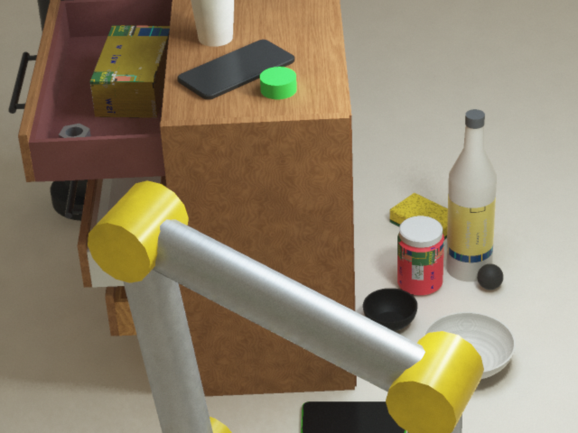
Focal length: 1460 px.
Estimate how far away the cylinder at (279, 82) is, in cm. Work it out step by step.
Physical size ≈ 4.7 cm
Endpoints: (260, 82), (295, 82)
Size in the image = 295 − 260 = 35 px
Distance = focal length × physical size / size in the image = 1460 × 4.7 / 35 = 196.1 cm
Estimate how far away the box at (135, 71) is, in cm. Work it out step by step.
Physical size ≈ 10.3 cm
Endpoints: (94, 70), (164, 72)
Size in the image = √((164 − 94)² + (72 − 70)²) = 70 px
Distance = focal length × physical size / size in the image = 1460 × 10.3 / 70 = 214.8 cm
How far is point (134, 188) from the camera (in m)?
1.734
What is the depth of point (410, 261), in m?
2.339
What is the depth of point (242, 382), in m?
2.193
